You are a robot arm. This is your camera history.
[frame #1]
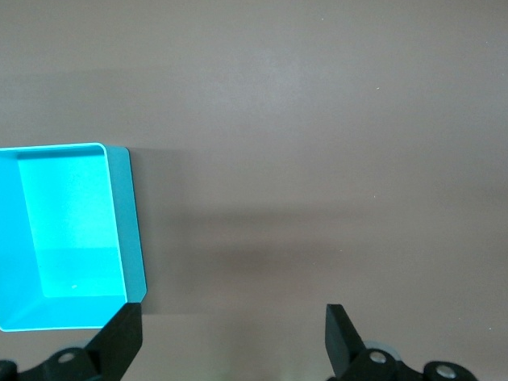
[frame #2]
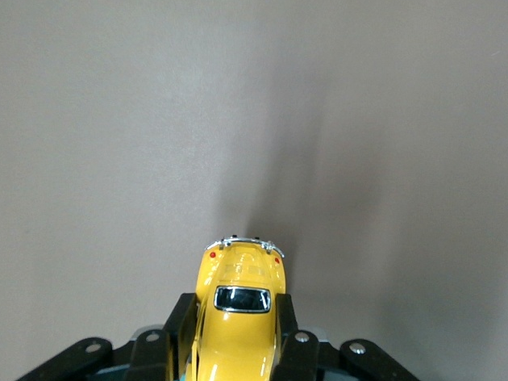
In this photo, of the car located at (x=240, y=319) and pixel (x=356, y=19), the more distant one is pixel (x=356, y=19).
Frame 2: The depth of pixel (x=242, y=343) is 13.6 cm.
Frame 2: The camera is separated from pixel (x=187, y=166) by 27.8 cm.
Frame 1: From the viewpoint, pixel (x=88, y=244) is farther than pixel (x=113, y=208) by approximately 11.4 cm.
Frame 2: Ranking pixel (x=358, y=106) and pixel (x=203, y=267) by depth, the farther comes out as pixel (x=358, y=106).
